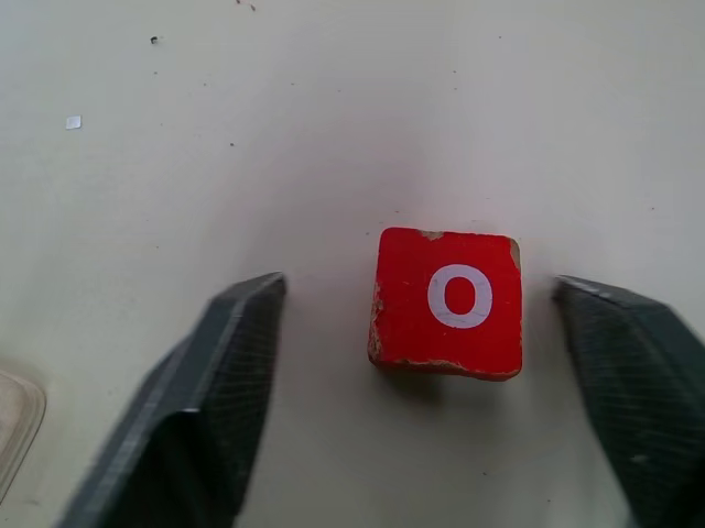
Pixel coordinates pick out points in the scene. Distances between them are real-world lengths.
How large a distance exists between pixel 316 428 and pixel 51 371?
0.207 feet

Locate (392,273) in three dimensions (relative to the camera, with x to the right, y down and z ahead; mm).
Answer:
(10, 2, 91)

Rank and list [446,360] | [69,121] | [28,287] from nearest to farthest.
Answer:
1. [446,360]
2. [28,287]
3. [69,121]

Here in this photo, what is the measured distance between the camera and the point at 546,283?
10.5cm

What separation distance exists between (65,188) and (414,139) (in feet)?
0.32

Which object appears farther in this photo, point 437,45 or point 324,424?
point 437,45

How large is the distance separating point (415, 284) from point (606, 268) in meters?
0.05

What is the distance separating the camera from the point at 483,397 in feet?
0.32

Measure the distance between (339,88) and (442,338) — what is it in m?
0.08

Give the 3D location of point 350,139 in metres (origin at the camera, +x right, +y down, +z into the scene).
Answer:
(0.001, -0.035, 0.121)

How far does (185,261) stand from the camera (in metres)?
0.11

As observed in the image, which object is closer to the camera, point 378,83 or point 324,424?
point 324,424

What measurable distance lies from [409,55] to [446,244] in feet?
0.23

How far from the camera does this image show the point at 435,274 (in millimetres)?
91

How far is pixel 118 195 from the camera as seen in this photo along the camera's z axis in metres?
0.12

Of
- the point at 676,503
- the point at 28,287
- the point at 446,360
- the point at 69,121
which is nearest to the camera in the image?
the point at 676,503

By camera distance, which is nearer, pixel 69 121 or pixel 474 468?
pixel 474 468

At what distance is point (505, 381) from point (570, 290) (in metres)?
0.02

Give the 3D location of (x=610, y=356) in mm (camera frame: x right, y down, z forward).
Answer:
(47, 17, 77)

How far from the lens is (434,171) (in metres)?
0.12

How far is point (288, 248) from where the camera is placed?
0.356 ft

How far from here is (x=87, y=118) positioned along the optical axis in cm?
12.7

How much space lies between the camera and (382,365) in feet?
0.29
